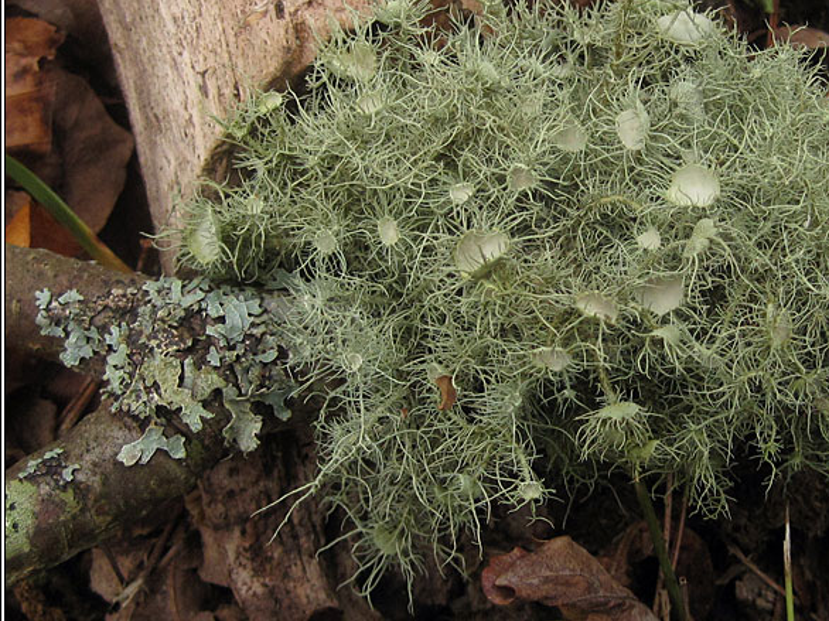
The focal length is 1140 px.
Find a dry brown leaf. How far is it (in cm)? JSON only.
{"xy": [89, 150], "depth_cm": 16.8}
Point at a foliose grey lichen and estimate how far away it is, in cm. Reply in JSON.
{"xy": [170, 360], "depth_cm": 12.9}
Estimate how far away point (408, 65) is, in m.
0.136
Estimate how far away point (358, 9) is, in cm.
14.0
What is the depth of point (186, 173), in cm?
14.2
